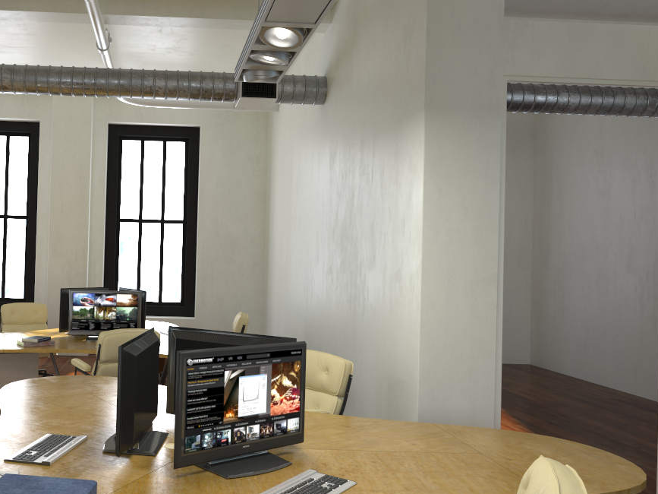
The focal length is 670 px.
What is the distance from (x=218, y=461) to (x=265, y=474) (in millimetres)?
222

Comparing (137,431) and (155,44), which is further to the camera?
(155,44)

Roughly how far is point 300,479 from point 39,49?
7.59m

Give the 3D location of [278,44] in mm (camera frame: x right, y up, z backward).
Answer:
(-272, 1097, -3682)

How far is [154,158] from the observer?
733 inches

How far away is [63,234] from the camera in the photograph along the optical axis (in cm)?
1054

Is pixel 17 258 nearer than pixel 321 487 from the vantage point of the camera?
No

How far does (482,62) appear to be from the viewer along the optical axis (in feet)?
16.5

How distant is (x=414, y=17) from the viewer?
203 inches

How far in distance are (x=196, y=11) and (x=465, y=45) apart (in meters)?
3.40

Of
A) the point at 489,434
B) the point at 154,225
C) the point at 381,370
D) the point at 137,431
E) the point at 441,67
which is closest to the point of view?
the point at 137,431

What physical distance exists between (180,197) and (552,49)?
49.2ft

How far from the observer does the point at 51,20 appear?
7.03 m

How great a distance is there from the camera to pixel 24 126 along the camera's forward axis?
1079 cm

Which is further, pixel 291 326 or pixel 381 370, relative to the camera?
pixel 291 326

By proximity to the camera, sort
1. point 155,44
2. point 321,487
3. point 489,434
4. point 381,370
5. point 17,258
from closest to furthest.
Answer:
point 321,487 < point 489,434 < point 381,370 < point 155,44 < point 17,258

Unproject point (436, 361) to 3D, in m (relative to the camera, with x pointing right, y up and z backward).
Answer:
(0.71, -0.79, -4.92)

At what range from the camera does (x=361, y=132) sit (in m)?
6.35

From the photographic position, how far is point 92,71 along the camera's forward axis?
7028 millimetres

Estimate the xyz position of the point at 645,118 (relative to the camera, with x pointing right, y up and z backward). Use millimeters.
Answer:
(4145, 1721, -10213)

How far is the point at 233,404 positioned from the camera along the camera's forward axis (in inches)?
120

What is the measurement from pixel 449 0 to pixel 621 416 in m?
5.79

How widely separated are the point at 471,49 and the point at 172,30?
427cm
